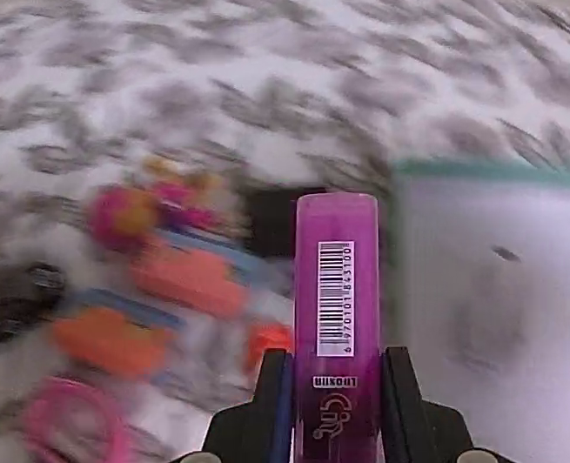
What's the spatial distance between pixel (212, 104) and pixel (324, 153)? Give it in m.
0.095 m
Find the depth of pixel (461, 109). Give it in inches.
14.9 in
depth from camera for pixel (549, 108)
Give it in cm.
37.9 cm
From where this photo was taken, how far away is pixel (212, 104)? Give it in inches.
15.2 in
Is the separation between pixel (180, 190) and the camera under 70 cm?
yep
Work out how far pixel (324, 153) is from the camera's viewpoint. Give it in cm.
35.7 cm
